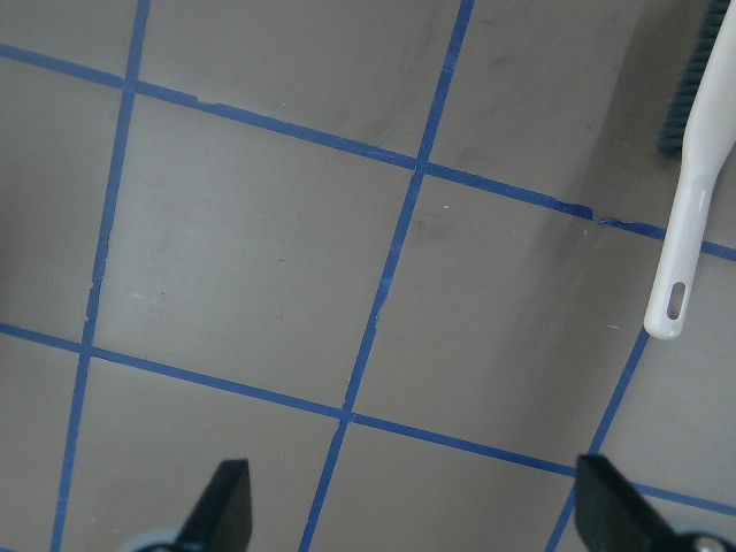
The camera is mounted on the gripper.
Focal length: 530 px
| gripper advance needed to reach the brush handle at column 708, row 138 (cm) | 24 |
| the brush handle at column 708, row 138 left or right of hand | right |
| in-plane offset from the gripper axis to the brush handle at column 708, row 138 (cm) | right: 23, up: 14 |
